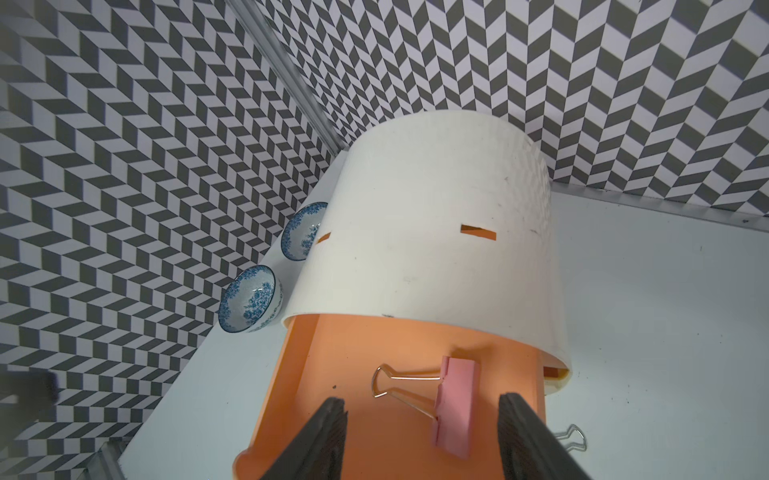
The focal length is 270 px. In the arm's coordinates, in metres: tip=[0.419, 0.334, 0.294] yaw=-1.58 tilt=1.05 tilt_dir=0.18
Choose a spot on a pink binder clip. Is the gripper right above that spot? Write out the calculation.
Pink binder clip: at (449, 414)
Where the gripper would land: (450, 415)
Offset right in the picture ≈ 0.000 m
Offset up in the picture ≈ 0.001 m
Picture right, in the arm's axes = (cos(yaw), sin(yaw)) = (cos(-1.58), sin(-1.58)) = (-0.009, -1.000)
Picture up, in the arm's axes = (-sin(yaw), cos(yaw)) = (1.000, -0.009)
Move = offset right · picture right + offset up · picture up = 0.000 · (-0.009, -1.000) + 0.001 · (1.000, -0.009) = (0.001, 0.000) m
New position = tip + move = (0.419, 0.334) + (0.001, 0.000) = (0.420, 0.334) m
Distance to move = √(0.001² + 0.000²) = 0.001 m
Lined up (within 0.02 m)? 0.001 < 0.02, so yes
